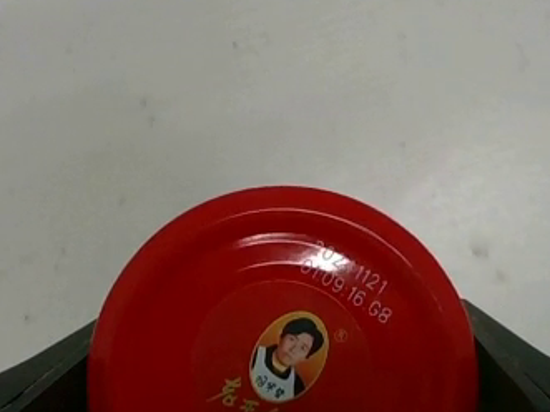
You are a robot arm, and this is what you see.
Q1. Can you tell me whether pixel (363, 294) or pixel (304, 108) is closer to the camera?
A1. pixel (363, 294)

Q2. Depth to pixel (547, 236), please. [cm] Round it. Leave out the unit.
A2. 25

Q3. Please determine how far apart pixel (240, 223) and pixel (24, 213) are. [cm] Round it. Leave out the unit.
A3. 19

